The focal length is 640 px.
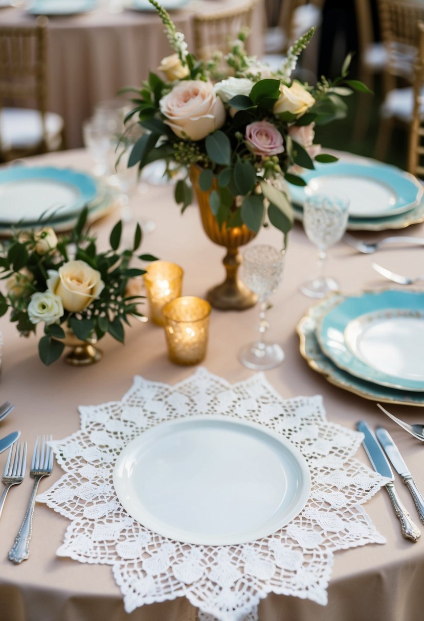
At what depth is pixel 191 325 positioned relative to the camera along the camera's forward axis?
112 centimetres

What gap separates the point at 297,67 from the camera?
5.55 meters

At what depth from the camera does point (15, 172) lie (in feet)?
5.93

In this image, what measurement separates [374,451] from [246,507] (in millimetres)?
225

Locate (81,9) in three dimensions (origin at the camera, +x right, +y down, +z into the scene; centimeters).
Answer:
(-69, -159, 338)

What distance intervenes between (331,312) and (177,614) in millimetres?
667

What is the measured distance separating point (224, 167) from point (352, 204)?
1.95 ft

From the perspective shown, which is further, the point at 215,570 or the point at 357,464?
the point at 357,464

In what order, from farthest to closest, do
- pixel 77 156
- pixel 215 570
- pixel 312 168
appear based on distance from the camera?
pixel 77 156, pixel 312 168, pixel 215 570

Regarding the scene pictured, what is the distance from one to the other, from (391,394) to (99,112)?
3.62 ft

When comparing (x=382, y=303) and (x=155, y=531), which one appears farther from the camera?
(x=382, y=303)

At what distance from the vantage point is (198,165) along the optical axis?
119cm

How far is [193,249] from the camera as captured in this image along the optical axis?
1.54 m

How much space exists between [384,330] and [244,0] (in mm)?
3212

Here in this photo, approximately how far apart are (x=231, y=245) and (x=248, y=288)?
105 millimetres

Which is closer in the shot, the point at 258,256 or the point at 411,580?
the point at 411,580

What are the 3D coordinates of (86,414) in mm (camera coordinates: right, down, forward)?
(-204, 170, 1041)

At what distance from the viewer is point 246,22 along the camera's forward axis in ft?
10.5

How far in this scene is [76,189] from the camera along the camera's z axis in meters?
1.74

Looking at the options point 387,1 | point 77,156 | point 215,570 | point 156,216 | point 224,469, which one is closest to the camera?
point 215,570

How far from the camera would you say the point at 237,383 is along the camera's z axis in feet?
3.64

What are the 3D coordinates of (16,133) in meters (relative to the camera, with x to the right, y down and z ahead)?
(-0.97, -0.88, 3.17)

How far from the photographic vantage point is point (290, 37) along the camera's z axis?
14.3 ft
